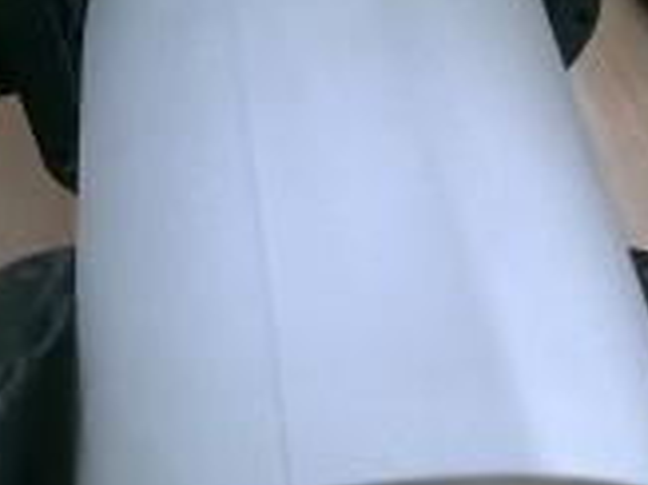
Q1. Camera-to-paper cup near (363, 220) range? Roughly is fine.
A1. 7 cm.

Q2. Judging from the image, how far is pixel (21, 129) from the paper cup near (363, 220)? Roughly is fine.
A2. 15 cm.

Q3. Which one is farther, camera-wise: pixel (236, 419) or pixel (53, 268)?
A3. Pixel (53, 268).

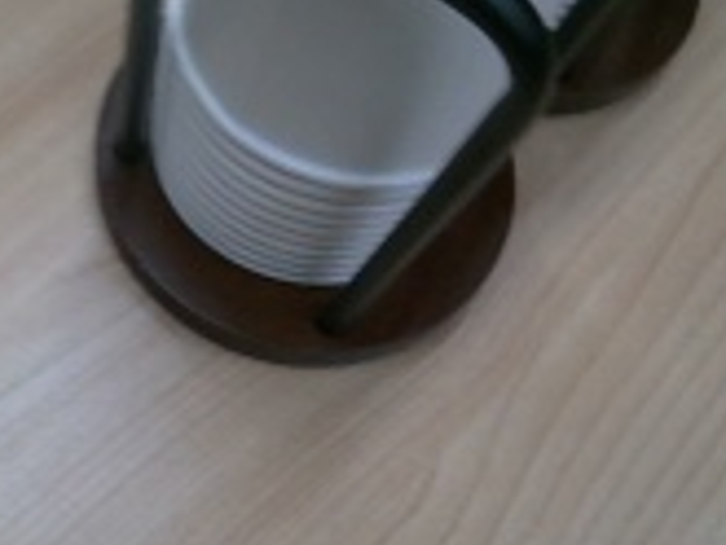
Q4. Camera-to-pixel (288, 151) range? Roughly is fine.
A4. 18 cm.

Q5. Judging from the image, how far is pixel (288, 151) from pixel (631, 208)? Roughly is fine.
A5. 13 cm.

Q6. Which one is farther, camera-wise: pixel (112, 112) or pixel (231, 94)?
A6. Pixel (112, 112).

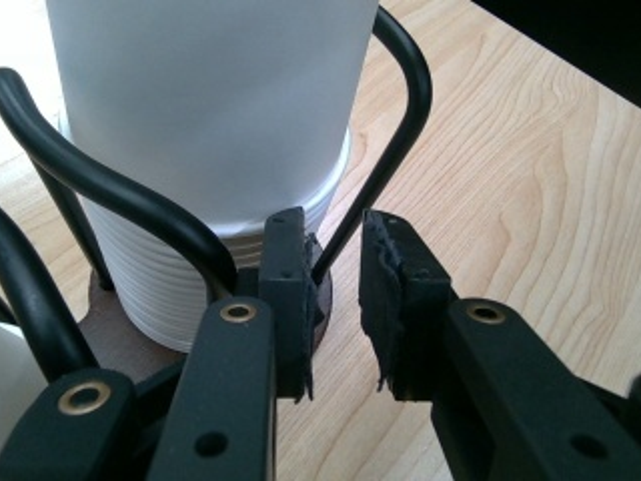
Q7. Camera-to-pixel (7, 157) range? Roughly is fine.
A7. 21 cm.

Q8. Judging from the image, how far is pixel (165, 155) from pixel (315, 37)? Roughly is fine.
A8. 3 cm.

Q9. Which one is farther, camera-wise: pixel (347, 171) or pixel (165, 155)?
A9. Pixel (347, 171).

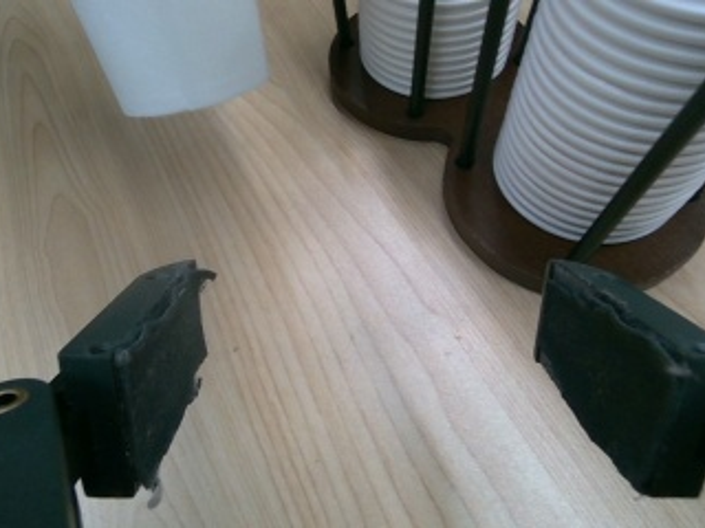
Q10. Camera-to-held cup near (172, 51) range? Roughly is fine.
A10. 14 cm.

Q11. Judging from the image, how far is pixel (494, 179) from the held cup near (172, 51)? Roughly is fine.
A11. 14 cm.

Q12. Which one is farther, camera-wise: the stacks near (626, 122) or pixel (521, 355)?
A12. Pixel (521, 355).

